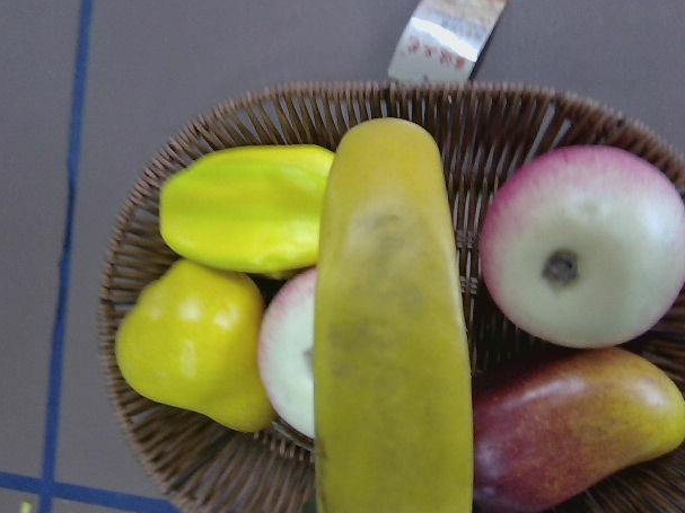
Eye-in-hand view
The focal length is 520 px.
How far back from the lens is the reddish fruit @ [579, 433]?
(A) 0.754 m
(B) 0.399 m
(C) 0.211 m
C
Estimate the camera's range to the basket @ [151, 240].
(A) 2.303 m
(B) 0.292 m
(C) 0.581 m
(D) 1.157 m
B
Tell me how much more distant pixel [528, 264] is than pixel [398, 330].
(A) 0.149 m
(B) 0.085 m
B
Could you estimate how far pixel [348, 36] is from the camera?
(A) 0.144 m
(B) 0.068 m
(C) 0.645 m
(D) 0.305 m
D
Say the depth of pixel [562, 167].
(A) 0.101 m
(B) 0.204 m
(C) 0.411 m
B
